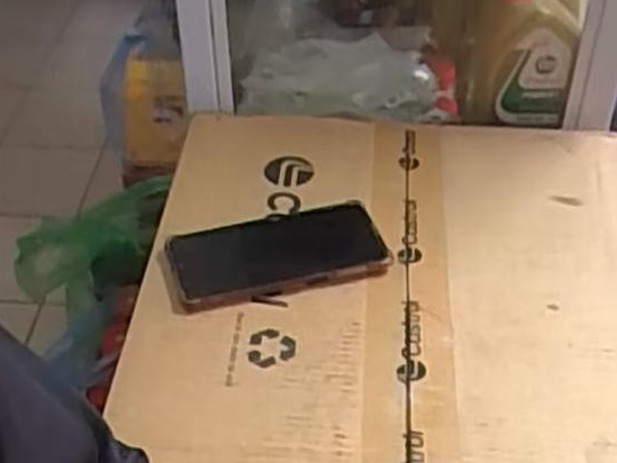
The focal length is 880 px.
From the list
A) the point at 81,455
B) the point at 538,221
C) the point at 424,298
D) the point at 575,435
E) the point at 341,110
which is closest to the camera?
the point at 81,455

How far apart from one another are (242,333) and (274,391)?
0.191ft

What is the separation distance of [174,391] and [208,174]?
252mm

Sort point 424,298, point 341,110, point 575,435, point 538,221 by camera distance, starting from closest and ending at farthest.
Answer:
point 575,435 → point 424,298 → point 538,221 → point 341,110

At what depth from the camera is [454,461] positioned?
549 mm

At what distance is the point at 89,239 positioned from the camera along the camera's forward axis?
110.8 cm

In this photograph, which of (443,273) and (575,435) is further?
(443,273)

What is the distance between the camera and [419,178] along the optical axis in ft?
2.58

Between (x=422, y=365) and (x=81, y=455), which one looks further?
(x=422, y=365)

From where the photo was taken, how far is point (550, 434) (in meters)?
0.57

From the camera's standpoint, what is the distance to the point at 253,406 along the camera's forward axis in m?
0.59

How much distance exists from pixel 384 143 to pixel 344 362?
0.27 m

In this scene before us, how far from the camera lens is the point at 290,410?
1.909 feet

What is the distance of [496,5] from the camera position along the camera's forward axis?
0.82 meters

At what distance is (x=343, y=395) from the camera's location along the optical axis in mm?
598

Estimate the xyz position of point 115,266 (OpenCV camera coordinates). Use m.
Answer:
(-0.237, 0.044, 1.077)

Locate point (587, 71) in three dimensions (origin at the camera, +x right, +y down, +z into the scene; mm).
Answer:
(251, -144, 812)

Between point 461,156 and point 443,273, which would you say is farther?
point 461,156

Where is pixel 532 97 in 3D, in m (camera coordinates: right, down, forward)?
(0.212, -0.127, 0.851)

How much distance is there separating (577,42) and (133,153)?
29.78 inches

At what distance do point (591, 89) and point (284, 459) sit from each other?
475mm

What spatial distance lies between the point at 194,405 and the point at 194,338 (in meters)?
0.06

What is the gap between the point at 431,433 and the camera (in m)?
0.57
